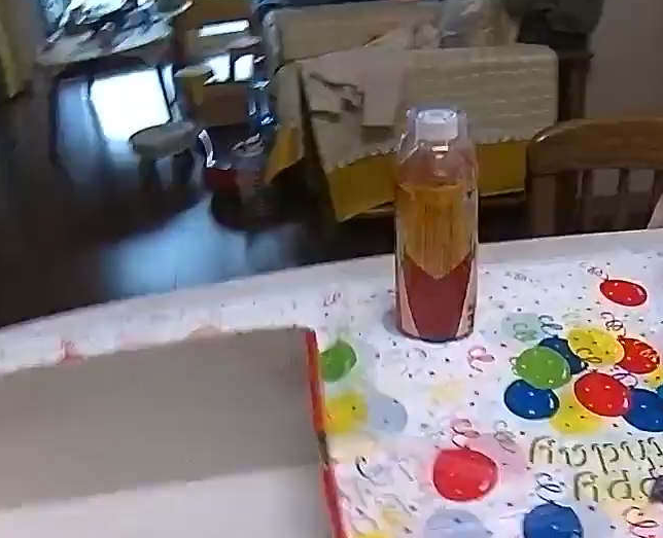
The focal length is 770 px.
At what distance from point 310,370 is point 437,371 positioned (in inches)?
7.30

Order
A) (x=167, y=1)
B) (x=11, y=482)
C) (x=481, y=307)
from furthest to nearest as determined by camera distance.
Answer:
(x=167, y=1) → (x=481, y=307) → (x=11, y=482)

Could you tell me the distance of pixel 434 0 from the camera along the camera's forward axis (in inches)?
107.65

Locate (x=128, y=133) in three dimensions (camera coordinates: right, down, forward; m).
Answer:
(-0.986, -0.675, 3.611)

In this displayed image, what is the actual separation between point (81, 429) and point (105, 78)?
4.328 m

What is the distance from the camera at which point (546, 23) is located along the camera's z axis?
2.111 meters

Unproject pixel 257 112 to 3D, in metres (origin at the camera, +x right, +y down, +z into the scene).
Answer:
(-0.311, -0.643, 3.119)

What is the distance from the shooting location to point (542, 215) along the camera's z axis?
41.79 inches

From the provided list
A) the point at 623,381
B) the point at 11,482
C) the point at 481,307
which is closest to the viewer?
the point at 11,482

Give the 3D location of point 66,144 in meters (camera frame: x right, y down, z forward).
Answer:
(-1.308, -0.647, 3.625)

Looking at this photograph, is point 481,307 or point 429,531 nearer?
point 429,531

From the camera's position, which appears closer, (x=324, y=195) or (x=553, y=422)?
(x=553, y=422)

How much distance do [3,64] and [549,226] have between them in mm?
4358

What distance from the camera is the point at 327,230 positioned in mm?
2309

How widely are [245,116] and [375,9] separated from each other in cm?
74.2

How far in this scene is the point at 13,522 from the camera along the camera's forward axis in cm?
49.1

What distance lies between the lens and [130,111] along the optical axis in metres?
3.914

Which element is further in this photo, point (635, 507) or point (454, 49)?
point (454, 49)

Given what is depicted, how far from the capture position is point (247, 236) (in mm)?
2520

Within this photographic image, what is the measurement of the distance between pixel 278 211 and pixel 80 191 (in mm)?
962

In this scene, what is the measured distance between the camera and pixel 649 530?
0.427 m

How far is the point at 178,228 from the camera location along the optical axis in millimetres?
2639

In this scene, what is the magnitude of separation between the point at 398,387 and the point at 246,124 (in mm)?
2701
